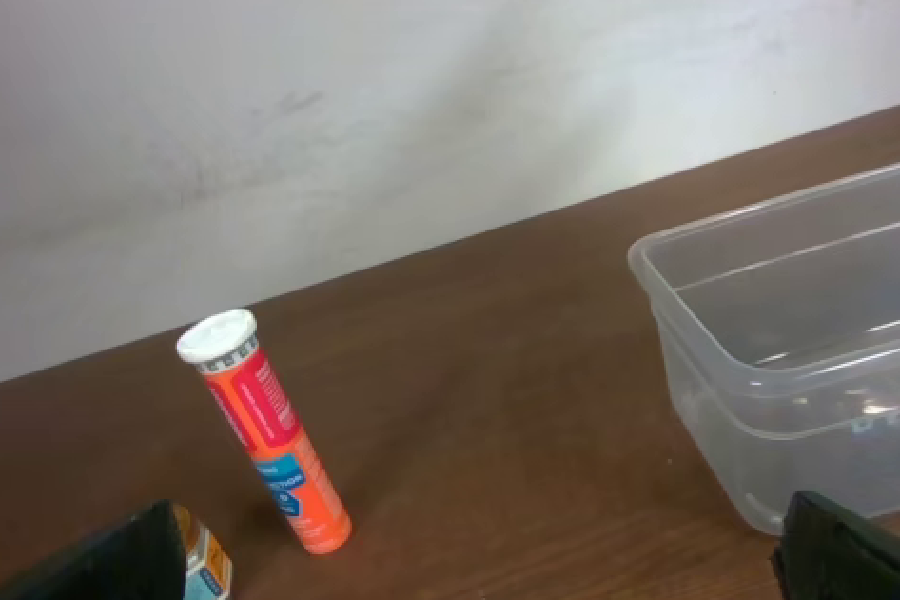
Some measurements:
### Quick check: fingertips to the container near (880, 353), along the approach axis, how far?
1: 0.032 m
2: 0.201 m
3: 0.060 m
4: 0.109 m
4

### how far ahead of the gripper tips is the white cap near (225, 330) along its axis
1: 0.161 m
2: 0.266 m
1

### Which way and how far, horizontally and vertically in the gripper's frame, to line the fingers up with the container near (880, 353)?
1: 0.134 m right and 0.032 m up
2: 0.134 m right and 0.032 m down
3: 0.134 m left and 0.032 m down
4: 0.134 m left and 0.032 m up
2

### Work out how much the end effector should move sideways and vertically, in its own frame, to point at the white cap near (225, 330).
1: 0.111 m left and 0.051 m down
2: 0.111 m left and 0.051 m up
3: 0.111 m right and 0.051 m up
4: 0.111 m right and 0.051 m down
1

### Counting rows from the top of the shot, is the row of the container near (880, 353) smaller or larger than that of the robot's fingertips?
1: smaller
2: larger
1

